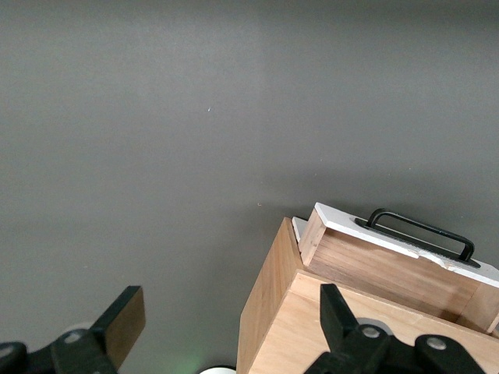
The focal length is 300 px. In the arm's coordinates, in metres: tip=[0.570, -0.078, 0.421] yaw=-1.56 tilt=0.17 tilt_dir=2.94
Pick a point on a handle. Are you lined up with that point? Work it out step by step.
Handle: at (465, 256)
Going straight down, the gripper lands at: (254, 166)
Gap right in the image ≈ 0.320 m
Gap up in the image ≈ -0.114 m
Image right, in the arm's axes = (cos(yaw), sin(yaw)) = (cos(-1.56), sin(-1.56)) = (0.011, -1.000)
Image up, in the arm's axes = (-sin(yaw), cos(yaw)) = (1.000, 0.011)
Move = gap right × image right + gap up × image up = 0.320 × (0.011, -1.000) + (-0.114) × (1.000, 0.011) = (-0.110, -0.321) m
Target = tip + move = (0.570, -0.078) + (-0.110, -0.321) = (0.460, -0.399) m
Distance to move = √((-0.110)² + (-0.321)²) = 0.339 m
Lined up (within 0.02 m)? 0.339 ≥ 0.02, so no
